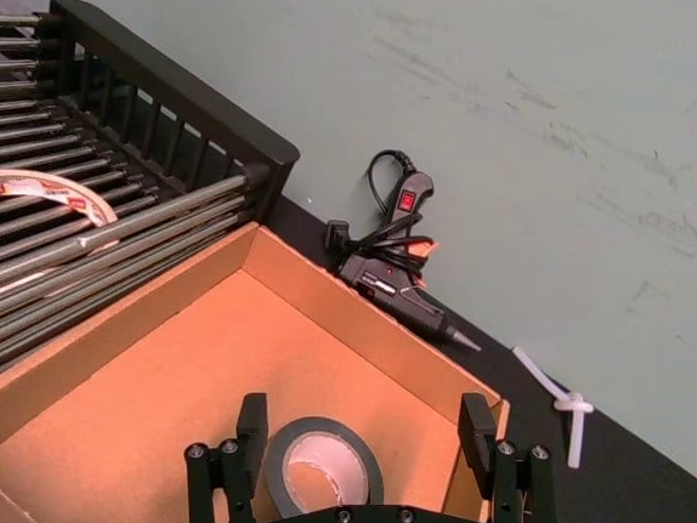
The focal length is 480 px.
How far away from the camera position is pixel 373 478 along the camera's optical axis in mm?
224

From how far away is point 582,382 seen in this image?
39.0cm

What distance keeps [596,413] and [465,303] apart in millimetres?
139

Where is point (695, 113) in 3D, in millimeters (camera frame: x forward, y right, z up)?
(288, 210, 90)

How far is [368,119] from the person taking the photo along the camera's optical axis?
1.240 ft

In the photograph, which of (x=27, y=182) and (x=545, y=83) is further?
(x=545, y=83)

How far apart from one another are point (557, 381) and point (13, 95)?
48.0 centimetres

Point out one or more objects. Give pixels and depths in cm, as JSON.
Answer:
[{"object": "silver tape", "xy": [322, 465], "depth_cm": 24.5}]

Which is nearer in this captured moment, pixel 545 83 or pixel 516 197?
pixel 545 83

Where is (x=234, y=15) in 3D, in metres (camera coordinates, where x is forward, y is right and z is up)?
(0.394, -0.094, 0.204)

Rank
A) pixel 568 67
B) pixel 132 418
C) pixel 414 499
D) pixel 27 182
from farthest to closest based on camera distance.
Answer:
pixel 568 67 → pixel 27 182 → pixel 414 499 → pixel 132 418

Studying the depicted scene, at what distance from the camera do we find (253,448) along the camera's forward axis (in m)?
0.158

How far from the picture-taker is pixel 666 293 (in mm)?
335

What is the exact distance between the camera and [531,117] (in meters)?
0.327

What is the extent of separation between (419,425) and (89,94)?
0.341 m

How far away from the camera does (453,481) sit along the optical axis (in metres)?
0.276

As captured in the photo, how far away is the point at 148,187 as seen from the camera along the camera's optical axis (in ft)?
1.134

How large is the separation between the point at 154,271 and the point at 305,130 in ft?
0.660
